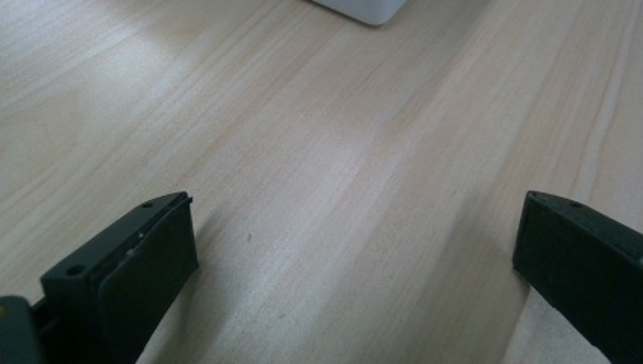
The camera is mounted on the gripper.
Of the point at (x=566, y=196) and the point at (x=584, y=52), the one farther from the camera is the point at (x=584, y=52).
The picture puts the point at (x=537, y=316) at a depth of 3 inches.
From the lens, the point at (x=226, y=62) is about 5 inches away.
Comparing the point at (x=589, y=137) with the point at (x=29, y=276), the object at greater depth is the point at (x=589, y=137).
The straight-line distance between the point at (x=457, y=188) and the point at (x=226, y=62) is 4 inches.
Measured in 3D, the distance from the point at (x=537, y=316) to the point at (x=589, y=137) is 3 inches.
